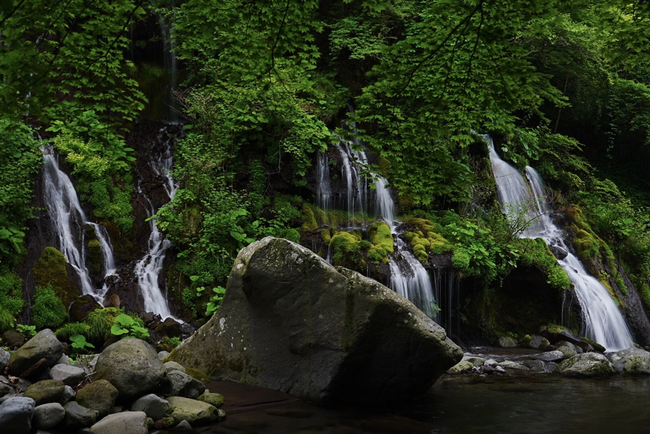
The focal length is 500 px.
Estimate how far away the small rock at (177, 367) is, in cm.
668.8
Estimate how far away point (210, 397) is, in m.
6.38
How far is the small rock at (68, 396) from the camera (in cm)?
566.4
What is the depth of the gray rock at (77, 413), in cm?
537.9
